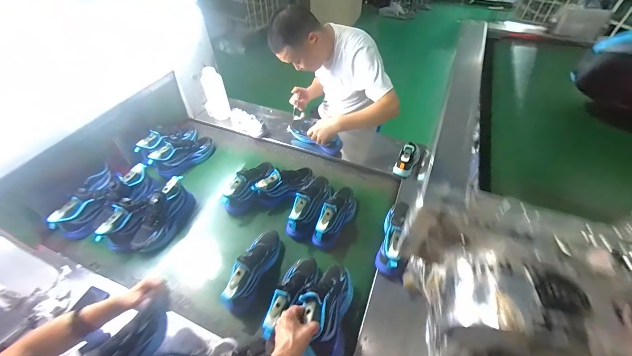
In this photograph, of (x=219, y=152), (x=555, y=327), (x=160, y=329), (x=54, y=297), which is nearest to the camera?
(x=555, y=327)

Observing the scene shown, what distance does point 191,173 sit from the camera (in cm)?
121.9

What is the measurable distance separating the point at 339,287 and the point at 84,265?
2.887 feet

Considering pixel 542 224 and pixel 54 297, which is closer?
pixel 542 224

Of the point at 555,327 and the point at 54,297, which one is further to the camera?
the point at 54,297

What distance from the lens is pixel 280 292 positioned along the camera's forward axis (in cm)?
74.0

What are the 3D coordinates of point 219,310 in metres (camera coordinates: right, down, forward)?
(-0.293, 0.404, 0.835)

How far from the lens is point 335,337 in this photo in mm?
652

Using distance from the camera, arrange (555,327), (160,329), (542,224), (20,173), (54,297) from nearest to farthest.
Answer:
1. (555,327)
2. (542,224)
3. (160,329)
4. (54,297)
5. (20,173)

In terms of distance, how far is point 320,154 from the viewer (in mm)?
1251

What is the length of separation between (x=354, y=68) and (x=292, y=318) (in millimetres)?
942

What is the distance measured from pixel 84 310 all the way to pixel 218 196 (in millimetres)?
526

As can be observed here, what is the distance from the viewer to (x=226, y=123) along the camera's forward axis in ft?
4.672

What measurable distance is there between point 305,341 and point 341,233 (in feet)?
1.649

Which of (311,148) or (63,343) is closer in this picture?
(63,343)

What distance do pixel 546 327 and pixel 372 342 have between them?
643 mm

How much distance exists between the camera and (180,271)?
3.612 ft

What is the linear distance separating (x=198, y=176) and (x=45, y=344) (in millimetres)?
713

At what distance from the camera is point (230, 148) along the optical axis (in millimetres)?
1308

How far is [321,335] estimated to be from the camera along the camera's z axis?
0.622 m

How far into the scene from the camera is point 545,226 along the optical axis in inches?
9.67

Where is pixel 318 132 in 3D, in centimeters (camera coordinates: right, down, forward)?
(1.1, -18.5, 111.1)

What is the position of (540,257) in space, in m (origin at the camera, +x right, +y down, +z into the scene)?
(0.189, 0.067, 0.231)
